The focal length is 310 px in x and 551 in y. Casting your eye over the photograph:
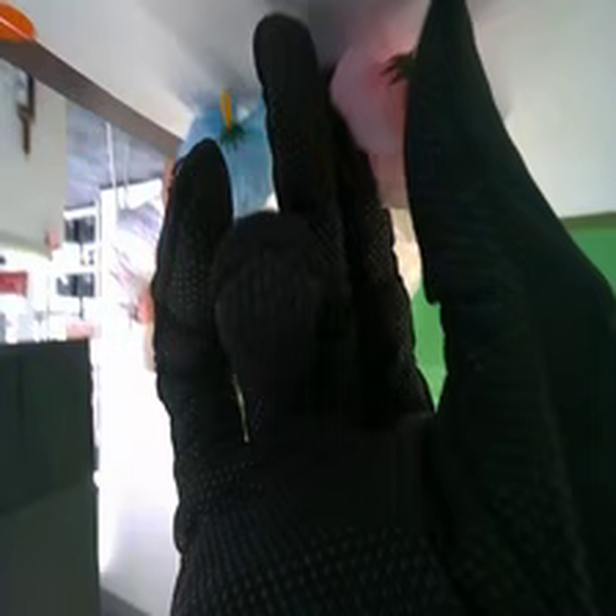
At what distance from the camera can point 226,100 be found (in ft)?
0.448

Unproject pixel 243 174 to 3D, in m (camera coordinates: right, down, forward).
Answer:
(-0.029, -0.032, 0.135)

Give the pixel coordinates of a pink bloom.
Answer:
[361,116]

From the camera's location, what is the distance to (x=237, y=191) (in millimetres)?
134

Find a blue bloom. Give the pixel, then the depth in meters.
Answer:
(246, 177), 0.135 meters

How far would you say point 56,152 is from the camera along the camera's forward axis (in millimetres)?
1546

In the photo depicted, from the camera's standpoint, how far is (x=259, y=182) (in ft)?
0.448

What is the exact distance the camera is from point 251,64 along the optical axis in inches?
4.83

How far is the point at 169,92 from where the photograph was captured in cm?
14.0

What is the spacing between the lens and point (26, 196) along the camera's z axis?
145.6cm

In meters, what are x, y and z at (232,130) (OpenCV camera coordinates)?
(-0.035, -0.044, 0.139)

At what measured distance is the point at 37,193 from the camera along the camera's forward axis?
149.4 centimetres
